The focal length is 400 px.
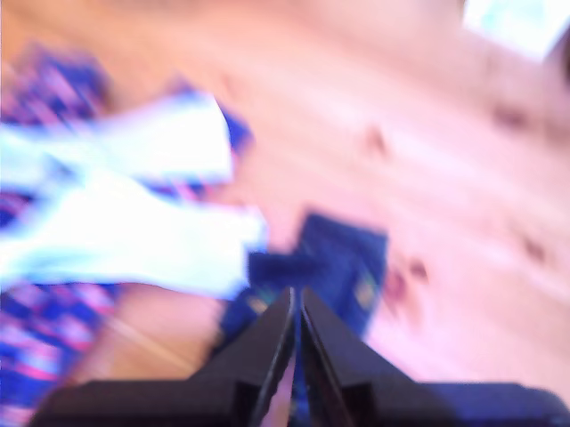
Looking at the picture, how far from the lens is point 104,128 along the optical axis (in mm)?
367

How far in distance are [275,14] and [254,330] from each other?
42.7cm

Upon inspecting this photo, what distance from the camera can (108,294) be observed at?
0.293 metres

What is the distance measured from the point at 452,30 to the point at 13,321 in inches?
19.58

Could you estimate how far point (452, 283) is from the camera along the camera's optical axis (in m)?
0.329

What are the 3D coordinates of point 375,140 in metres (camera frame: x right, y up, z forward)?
(0.080, 0.071, 0.384)

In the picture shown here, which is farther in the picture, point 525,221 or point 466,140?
point 466,140

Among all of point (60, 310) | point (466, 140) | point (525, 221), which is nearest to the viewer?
point (60, 310)

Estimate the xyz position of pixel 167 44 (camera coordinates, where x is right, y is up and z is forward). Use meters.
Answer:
(-0.127, 0.176, 0.416)

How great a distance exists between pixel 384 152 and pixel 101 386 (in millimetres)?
352

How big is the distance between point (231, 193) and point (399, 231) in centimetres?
14.9

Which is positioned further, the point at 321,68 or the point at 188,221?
the point at 321,68

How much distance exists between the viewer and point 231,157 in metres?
0.358

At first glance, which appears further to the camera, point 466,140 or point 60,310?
point 466,140

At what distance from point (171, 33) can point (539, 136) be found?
388mm

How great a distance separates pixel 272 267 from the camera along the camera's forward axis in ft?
0.924

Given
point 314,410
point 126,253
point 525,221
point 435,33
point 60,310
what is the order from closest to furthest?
point 314,410, point 60,310, point 126,253, point 525,221, point 435,33

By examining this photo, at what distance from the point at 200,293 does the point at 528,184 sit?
0.310 m

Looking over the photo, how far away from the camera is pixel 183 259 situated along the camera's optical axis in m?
0.314

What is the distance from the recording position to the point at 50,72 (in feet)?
1.196

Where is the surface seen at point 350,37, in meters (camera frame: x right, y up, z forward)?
(0.065, 0.193, 0.440)

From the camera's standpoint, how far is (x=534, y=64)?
443mm

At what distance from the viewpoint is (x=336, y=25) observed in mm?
446
